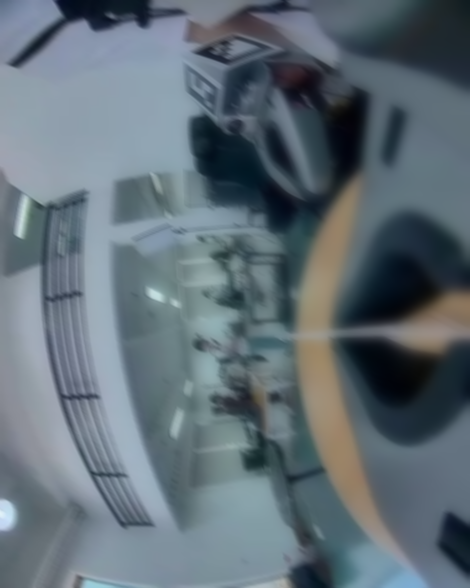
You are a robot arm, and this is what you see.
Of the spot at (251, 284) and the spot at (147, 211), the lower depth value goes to the spot at (251, 284).
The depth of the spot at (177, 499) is 2.36 m.
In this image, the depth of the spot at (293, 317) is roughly 2.39 m.
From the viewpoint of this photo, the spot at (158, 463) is 2.43 m away.
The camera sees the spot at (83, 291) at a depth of 1.97 m.
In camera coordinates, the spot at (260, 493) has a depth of 2.44 m.
